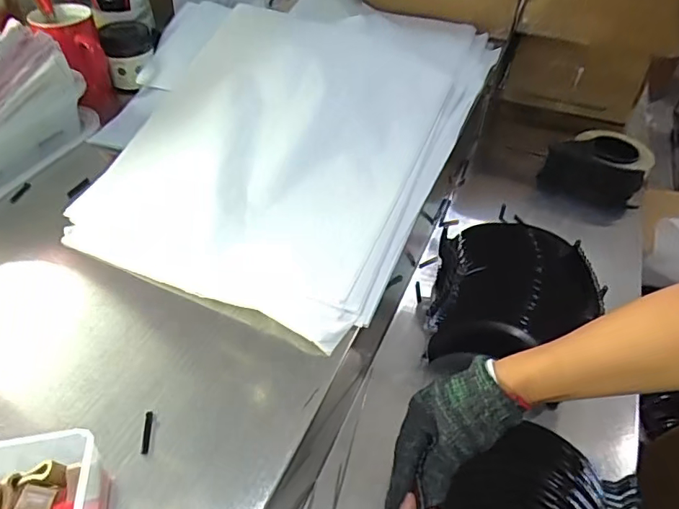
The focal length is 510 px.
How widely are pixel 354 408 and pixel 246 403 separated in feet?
0.501

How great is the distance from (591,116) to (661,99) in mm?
1764

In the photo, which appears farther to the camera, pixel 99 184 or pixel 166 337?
pixel 99 184

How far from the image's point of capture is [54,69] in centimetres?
58.2

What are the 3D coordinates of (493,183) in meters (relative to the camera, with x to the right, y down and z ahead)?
(0.307, -0.141, 1.013)

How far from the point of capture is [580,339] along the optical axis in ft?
1.345

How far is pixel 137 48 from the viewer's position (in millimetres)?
773

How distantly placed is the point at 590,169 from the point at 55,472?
33.54 inches

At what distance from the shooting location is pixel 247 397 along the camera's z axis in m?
0.424

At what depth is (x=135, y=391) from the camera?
0.419 metres

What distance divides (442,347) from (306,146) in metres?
0.295

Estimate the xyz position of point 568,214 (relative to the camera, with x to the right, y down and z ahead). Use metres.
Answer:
(0.377, -0.066, 0.837)

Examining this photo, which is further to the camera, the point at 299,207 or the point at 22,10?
the point at 22,10

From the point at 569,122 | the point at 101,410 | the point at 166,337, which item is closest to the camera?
the point at 101,410

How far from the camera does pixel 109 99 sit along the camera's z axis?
76.3 cm

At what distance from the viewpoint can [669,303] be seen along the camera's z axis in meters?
0.371

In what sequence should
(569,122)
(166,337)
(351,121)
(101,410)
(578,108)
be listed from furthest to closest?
(569,122)
(578,108)
(351,121)
(166,337)
(101,410)

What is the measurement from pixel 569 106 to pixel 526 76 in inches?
4.13

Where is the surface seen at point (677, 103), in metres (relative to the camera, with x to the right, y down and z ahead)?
(1.532, -0.684, 2.301)

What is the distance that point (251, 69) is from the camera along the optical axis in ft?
2.370

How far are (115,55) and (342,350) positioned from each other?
591 mm

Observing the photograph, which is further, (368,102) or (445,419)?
(368,102)

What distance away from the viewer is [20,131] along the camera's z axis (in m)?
0.599
